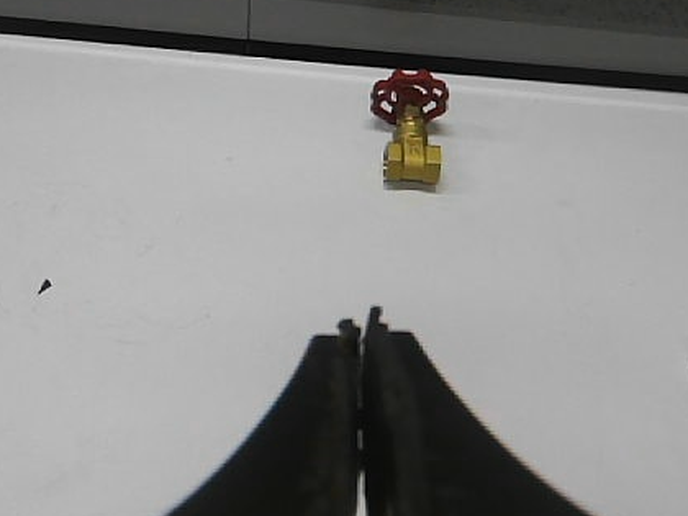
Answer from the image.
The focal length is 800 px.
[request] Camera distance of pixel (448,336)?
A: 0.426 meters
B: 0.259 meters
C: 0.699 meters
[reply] A: 0.426 meters
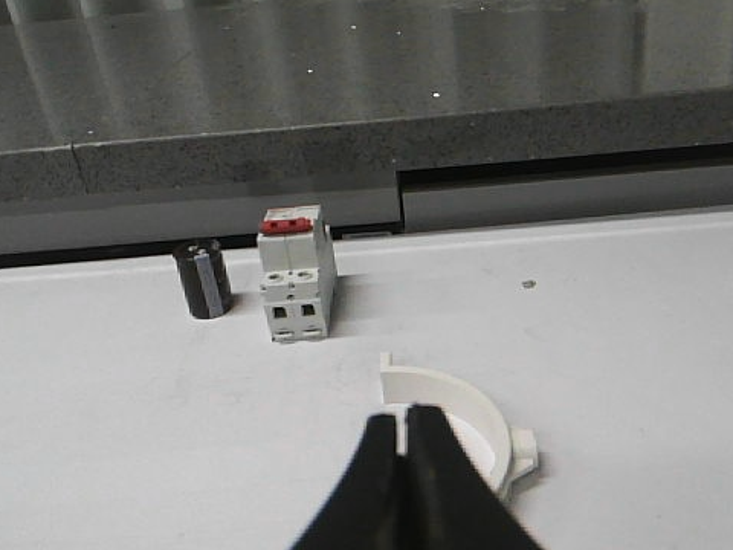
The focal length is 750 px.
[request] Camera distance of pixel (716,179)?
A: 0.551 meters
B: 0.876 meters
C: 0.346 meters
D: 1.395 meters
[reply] A: 0.551 meters
